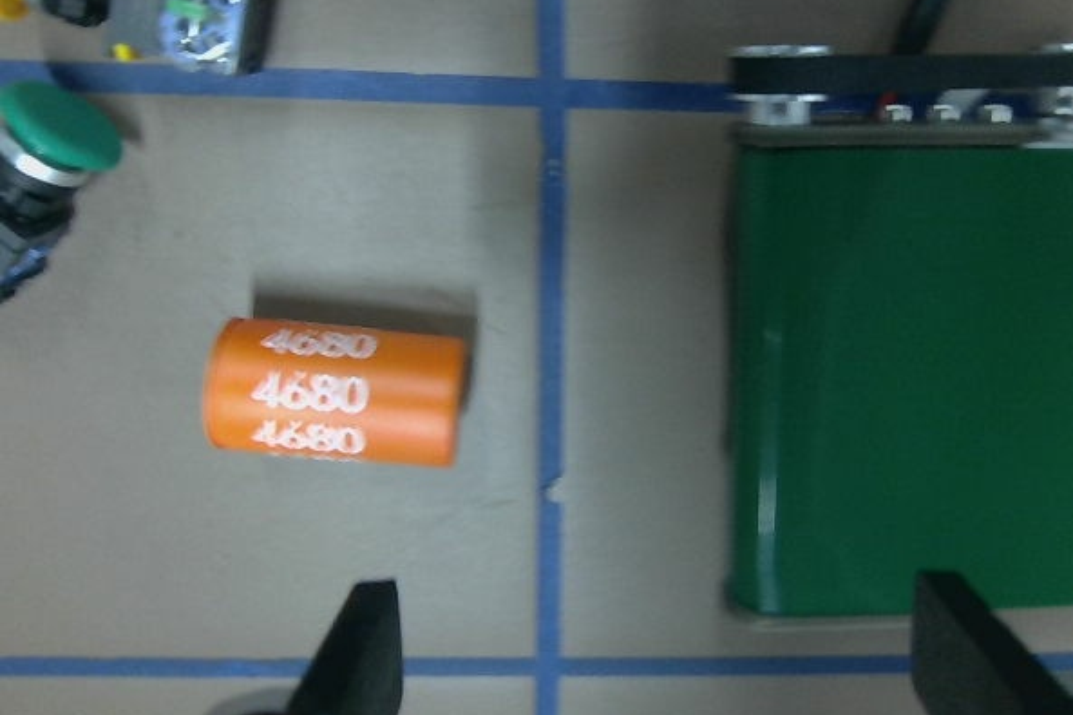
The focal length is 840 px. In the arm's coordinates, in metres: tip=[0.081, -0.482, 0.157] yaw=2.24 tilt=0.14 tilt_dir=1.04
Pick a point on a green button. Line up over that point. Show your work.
Green button: at (58, 127)
Going straight down, the gripper lands at: (595, 338)
Gap right in the image ~ -0.168 m
Gap up in the image ~ 0.086 m
Image right, in the arm's axes = (cos(yaw), sin(yaw)) = (cos(2.24), sin(2.24)) = (-0.620, 0.784)
Image up, in the arm's axes = (-sin(yaw), cos(yaw)) = (-0.784, -0.620)
Move = gap right * image right + gap up * image up = -0.168 * (-0.620, 0.784) + 0.086 * (-0.784, -0.620) = (0.037, -0.185) m
Goal = tip + move = (0.081, -0.482) + (0.037, -0.185) = (0.118, -0.667) m
Distance to move = sqrt(0.037**2 + (-0.185)**2) = 0.189 m
Lined up already (within 0.02 m)? 0.189 >= 0.02, so no
